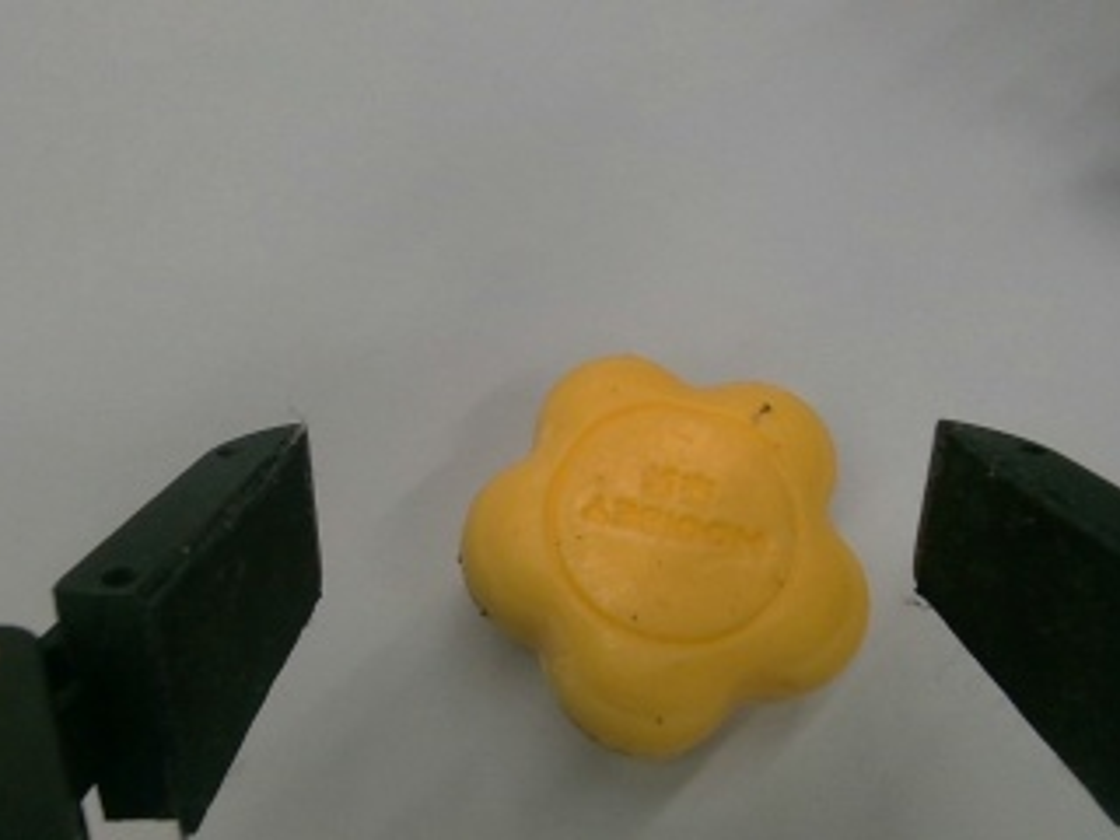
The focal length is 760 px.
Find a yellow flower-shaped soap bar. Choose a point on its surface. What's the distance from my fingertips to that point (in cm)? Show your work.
Where the fingertips would meet: pixel (604, 470), depth ≈ 11.4 cm
Yellow flower-shaped soap bar: pixel (659, 565), depth ≈ 11.3 cm
Forward = object depth - fingertip depth = 11.3 - 11.4 = -0.1 cm
Right of the fingertips ≈ 0.8 cm
Down from the fingertips ≈ 1.4 cm
Distance = sqrt(forward^2 + right^2 + down^2) = sqrt((-0.1)^2 + 0.8^2 + 1.4^2) = 1.6 cm
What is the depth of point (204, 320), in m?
0.17
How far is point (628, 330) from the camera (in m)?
0.17
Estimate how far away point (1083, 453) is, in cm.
15.6
